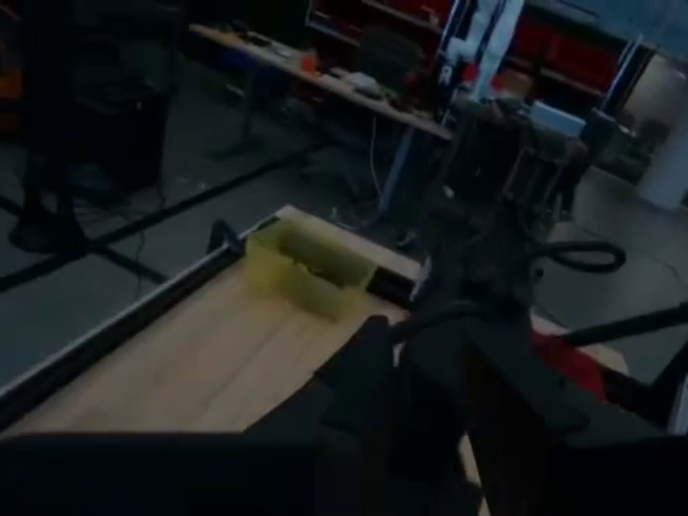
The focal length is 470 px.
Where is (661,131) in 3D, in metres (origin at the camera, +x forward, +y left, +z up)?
(4.343, -3.173, 1.272)

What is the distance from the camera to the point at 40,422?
45.0 centimetres

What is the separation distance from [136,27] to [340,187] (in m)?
1.775

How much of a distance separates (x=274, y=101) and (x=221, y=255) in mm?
3423

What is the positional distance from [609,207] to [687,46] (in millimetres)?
1628

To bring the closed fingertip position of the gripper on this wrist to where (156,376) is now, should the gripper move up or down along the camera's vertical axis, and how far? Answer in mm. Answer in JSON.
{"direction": "down", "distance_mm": 111}

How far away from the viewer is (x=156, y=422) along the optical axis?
48.2cm

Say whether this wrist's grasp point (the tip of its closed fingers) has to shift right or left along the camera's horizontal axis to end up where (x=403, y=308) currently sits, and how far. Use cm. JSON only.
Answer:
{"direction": "right", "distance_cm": 8.3}

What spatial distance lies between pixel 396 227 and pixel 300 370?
2521mm

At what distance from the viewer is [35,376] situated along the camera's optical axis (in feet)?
1.552

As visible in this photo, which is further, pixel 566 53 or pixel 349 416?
pixel 566 53

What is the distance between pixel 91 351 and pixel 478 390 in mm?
528

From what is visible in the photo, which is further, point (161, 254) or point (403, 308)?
point (161, 254)

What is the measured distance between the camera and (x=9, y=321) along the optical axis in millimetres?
1595

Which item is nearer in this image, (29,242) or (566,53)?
(29,242)

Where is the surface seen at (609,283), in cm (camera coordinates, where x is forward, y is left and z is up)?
(341.4, -206.5, -19.5)

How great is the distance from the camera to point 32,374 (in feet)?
1.547

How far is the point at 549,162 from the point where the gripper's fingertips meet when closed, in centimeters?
34.5

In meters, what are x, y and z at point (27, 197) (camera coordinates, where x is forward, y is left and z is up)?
(1.997, 1.274, 0.246)

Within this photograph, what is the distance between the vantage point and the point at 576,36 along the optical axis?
346.1 cm

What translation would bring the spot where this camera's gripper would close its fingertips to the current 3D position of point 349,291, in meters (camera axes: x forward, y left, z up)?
(0.566, 0.012, -0.029)

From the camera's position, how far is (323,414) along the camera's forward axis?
0.063 metres

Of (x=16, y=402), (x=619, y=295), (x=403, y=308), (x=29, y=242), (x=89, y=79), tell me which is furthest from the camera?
(x=619, y=295)

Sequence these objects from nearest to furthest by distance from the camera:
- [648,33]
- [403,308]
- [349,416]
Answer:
1. [349,416]
2. [403,308]
3. [648,33]

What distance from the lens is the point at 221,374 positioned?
55.7 centimetres

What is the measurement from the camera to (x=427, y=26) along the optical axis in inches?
131.47

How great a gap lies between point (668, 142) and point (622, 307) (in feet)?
7.789
